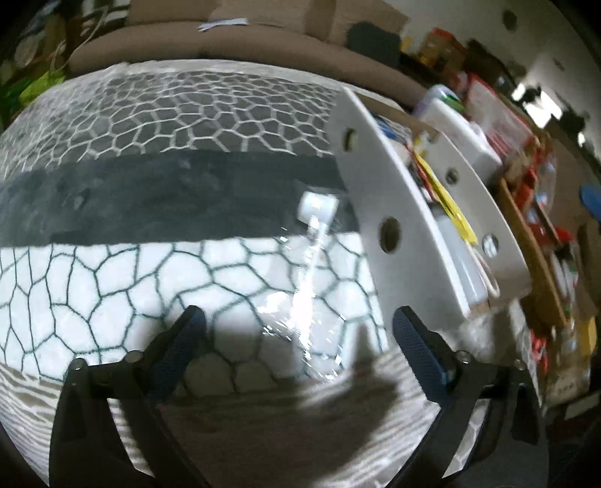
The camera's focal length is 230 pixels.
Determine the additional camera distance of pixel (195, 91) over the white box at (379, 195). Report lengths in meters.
0.078 metres
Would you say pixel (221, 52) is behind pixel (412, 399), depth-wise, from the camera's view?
yes
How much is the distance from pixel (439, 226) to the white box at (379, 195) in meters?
0.050 metres
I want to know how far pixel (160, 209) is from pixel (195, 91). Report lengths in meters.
0.208 metres
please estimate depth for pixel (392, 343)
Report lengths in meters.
0.141 metres
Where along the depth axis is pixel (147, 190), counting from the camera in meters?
0.144 metres
